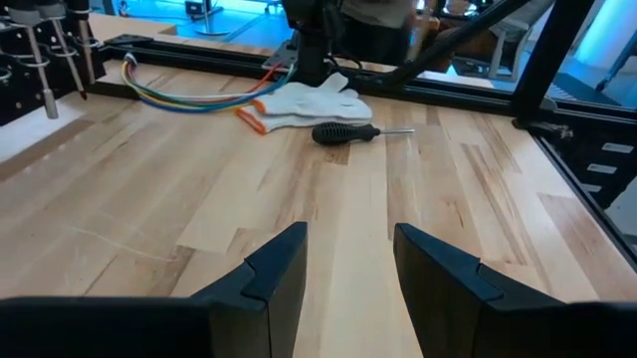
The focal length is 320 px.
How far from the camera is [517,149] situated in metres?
0.453

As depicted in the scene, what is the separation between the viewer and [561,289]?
0.268 metres

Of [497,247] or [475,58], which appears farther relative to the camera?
[475,58]

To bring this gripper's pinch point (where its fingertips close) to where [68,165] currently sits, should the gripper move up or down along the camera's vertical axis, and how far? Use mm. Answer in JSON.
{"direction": "up", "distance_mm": 36}

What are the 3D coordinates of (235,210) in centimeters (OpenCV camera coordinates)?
(-8.2, 2.7, 30.7)

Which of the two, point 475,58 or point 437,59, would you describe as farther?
point 475,58

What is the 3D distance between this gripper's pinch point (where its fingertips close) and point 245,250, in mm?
181

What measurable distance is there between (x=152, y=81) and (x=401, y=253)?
55.2 cm

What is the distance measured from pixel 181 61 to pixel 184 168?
31.3 centimetres

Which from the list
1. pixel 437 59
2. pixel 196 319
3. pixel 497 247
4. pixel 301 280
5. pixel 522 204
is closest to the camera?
pixel 196 319

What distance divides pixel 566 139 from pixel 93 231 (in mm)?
669

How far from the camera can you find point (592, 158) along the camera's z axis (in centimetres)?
54.3

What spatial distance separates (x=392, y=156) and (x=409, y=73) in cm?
19.8

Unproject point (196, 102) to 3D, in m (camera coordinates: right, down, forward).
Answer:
(-0.182, -0.115, 0.466)

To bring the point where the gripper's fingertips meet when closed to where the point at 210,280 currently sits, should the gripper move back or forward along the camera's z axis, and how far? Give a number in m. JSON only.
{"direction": "forward", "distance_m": 0.135}

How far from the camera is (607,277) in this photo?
0.282m

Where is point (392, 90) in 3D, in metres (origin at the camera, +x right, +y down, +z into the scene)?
(0.120, -0.154, 0.546)

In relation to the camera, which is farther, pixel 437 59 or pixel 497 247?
pixel 437 59

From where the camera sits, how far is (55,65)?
365 mm

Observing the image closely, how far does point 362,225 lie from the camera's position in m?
0.307

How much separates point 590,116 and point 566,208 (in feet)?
0.857

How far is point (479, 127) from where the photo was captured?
0.497m

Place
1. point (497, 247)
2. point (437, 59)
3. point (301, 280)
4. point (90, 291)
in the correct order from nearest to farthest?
1. point (301, 280)
2. point (90, 291)
3. point (497, 247)
4. point (437, 59)

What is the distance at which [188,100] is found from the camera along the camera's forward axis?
0.469 metres

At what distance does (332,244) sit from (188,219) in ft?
0.436

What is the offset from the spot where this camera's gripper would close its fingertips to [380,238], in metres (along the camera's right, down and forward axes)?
(0.044, 0.033, 0.187)

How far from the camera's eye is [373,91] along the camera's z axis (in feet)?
1.809
